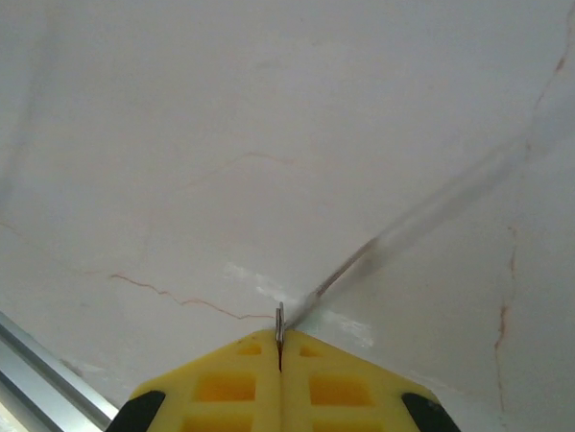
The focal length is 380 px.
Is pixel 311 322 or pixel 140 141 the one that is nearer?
pixel 311 322

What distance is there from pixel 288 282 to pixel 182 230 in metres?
0.055

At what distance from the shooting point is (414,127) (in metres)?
0.123

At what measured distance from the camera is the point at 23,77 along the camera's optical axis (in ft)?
0.723

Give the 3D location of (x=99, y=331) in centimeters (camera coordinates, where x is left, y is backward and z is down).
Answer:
(9.9, -19.4, 6.1)

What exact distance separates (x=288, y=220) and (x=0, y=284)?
0.211 m

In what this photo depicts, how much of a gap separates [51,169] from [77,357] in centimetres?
10.6

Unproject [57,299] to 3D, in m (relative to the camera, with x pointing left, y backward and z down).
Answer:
(0.131, -0.210, 0.047)

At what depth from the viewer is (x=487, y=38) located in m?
0.114

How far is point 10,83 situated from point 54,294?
0.439 ft

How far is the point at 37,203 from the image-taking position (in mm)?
216

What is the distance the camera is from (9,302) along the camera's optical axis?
23.2 cm

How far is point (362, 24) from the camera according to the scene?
0.427ft

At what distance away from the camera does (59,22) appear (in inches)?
8.05

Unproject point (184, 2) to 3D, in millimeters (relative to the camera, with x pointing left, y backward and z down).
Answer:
(45, -164, -94)

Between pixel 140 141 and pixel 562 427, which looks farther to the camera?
pixel 140 141

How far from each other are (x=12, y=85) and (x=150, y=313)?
0.561 ft

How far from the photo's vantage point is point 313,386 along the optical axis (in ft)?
0.231

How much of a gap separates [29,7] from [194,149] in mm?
156

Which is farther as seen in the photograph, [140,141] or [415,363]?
[140,141]

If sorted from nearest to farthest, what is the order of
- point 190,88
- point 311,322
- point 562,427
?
1. point 562,427
2. point 311,322
3. point 190,88

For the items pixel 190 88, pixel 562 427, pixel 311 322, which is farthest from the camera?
pixel 190 88

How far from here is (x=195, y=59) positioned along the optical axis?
162 millimetres
